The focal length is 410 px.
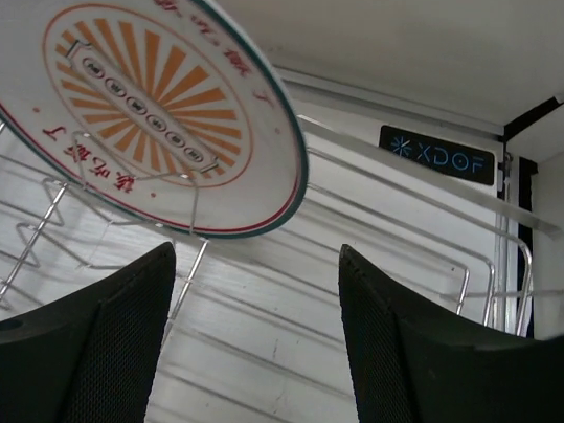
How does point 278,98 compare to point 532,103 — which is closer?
point 278,98

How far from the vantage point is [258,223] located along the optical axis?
25.5 centimetres

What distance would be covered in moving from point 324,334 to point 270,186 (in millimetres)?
141

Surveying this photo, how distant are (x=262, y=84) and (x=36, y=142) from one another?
0.595ft

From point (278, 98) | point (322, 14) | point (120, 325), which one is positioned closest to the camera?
point (120, 325)

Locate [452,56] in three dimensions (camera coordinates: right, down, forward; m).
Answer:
(0.133, -0.122, 0.320)

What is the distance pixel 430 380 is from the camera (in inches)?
2.46

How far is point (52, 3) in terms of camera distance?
0.18 meters

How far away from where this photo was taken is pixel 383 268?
0.33 metres

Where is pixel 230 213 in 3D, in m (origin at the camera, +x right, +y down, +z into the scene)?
(-0.033, 0.001, 0.264)

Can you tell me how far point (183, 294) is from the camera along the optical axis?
298 mm

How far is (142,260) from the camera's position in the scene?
0.409 feet

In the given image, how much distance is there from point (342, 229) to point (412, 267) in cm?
6.5

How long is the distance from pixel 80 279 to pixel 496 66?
35.5cm

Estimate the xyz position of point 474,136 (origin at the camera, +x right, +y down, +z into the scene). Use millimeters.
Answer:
(183, -71, 391)

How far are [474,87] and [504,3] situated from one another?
0.297 feet

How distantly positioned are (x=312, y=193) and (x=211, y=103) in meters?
0.15

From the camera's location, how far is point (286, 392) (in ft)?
0.97

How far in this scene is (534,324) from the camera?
368mm

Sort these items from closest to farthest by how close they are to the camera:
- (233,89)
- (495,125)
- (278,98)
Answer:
(278,98), (233,89), (495,125)

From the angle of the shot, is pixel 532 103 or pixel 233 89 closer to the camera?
pixel 233 89

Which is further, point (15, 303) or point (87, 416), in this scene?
point (15, 303)

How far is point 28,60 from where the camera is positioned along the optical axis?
0.723ft
